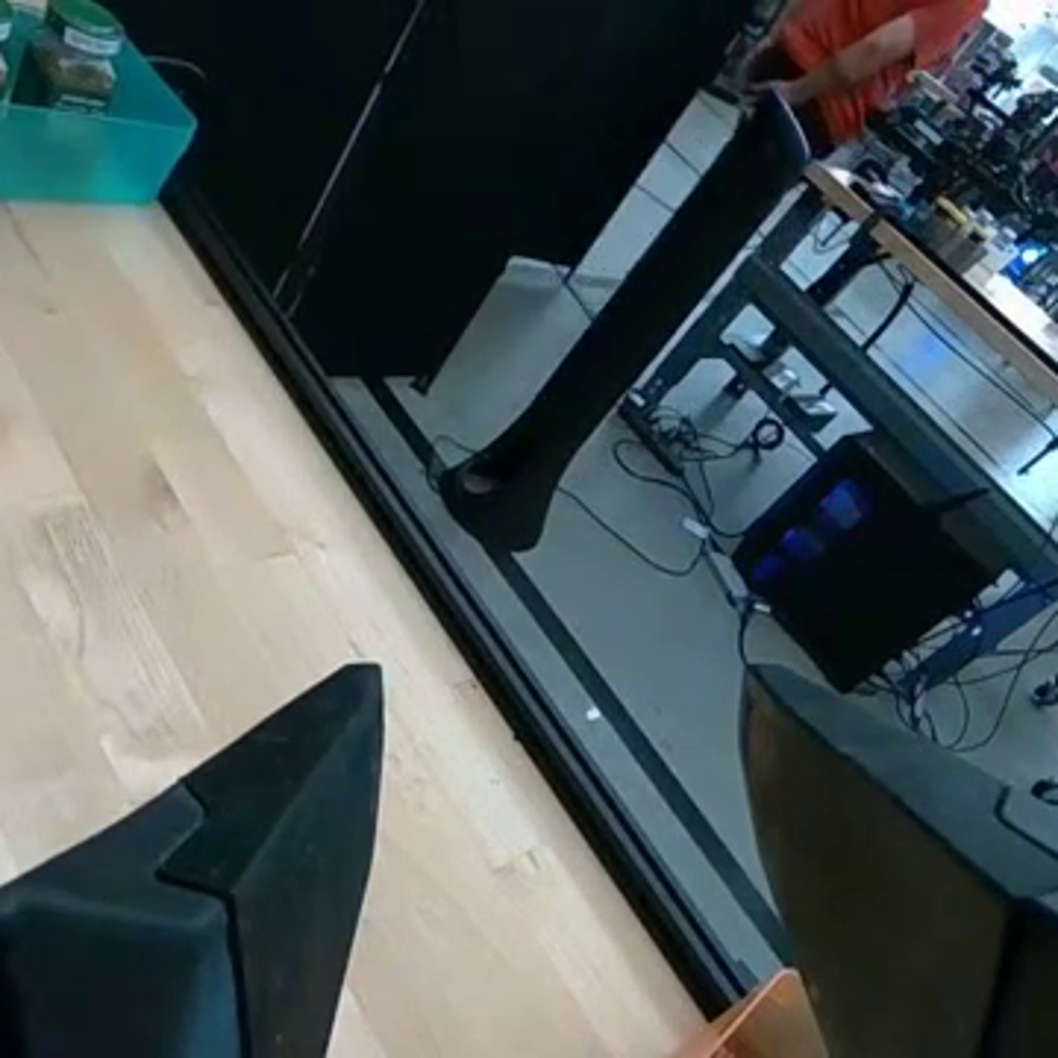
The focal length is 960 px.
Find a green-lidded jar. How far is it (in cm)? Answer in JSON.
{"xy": [69, 77], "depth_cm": 57.2}
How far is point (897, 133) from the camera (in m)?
2.52
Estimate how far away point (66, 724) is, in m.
0.39
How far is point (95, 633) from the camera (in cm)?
42.0
